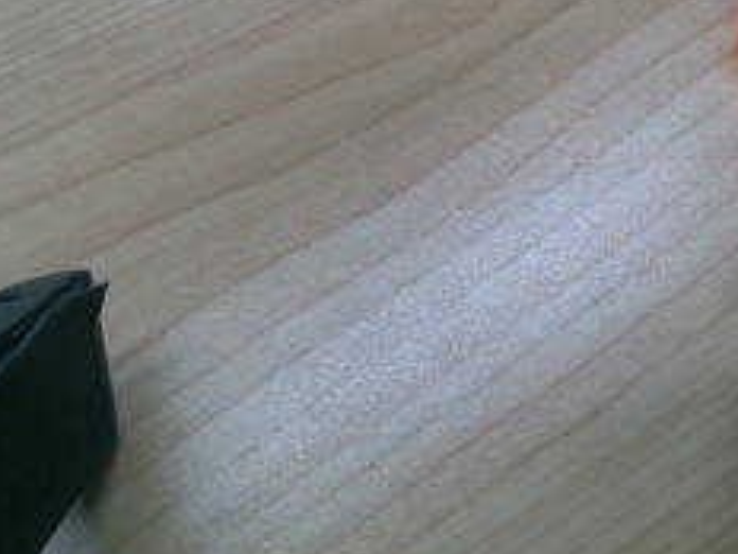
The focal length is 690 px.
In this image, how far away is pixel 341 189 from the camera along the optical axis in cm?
11.2

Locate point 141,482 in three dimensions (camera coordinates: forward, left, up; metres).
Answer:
(0.093, 0.030, -0.028)

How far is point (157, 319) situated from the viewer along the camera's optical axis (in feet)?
0.338

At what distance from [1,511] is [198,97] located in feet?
0.248

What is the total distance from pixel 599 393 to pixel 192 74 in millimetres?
86

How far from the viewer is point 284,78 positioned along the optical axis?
0.122m

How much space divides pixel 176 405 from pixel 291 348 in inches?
0.70

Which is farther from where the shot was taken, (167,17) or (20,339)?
(167,17)

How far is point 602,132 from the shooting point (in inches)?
4.53

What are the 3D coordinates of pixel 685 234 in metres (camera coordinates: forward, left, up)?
(0.106, -0.050, 0.007)

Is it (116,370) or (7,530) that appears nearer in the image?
(7,530)

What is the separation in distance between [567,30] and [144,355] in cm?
9.1

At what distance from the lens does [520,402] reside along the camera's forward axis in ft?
0.314

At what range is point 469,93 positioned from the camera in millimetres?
119

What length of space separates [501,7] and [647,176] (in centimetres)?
4.2

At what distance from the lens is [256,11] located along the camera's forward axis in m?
0.128

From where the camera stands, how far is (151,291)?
0.344 feet

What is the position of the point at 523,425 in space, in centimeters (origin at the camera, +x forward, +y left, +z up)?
(9.4, -2.2, -2.1)

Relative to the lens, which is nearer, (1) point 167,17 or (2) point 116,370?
(2) point 116,370

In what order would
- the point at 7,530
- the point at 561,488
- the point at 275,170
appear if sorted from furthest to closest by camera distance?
the point at 275,170, the point at 561,488, the point at 7,530

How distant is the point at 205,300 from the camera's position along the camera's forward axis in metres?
0.104

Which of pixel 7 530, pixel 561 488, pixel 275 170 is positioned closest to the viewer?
pixel 7 530

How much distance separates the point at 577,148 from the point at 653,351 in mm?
36
